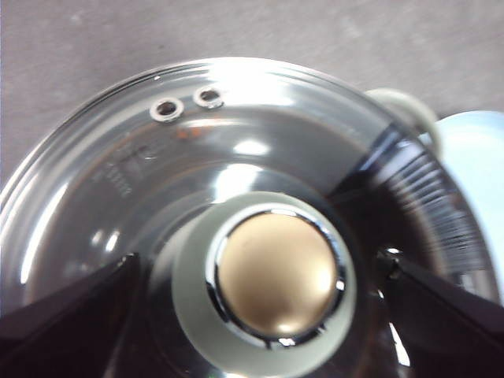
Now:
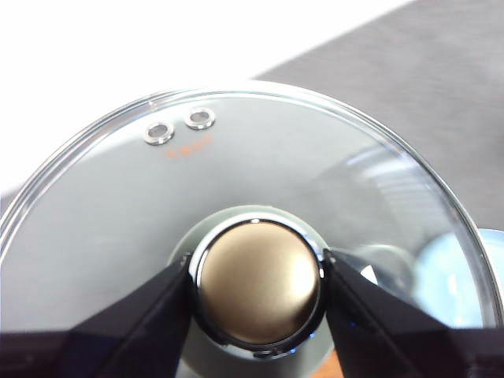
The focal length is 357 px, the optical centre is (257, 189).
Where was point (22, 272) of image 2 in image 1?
out of view
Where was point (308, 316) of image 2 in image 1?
moved
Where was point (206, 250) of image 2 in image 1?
moved
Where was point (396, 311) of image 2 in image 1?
on the gripper
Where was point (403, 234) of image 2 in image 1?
out of view
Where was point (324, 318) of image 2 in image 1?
on the gripper
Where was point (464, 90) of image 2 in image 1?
out of view
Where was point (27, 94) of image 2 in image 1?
out of view
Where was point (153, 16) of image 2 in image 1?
out of view
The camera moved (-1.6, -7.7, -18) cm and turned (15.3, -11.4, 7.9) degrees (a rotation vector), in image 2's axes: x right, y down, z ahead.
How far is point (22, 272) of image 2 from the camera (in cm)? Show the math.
In image 1: out of view, so can't triangulate
Depth by eye ≈ 16.0 cm
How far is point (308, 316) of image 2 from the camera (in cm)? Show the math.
In image 1: it moved, so can't triangulate
Depth by eye ≈ 10.6 cm
